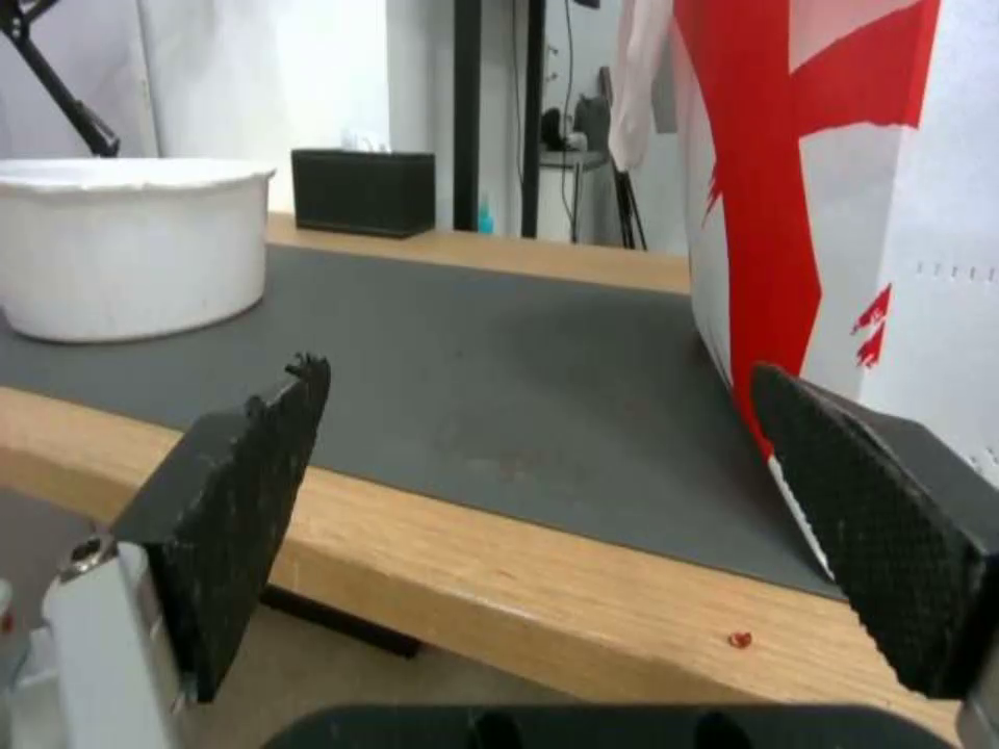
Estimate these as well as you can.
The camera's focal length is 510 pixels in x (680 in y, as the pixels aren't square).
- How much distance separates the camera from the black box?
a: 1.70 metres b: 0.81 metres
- b
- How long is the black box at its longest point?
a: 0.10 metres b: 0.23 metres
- b
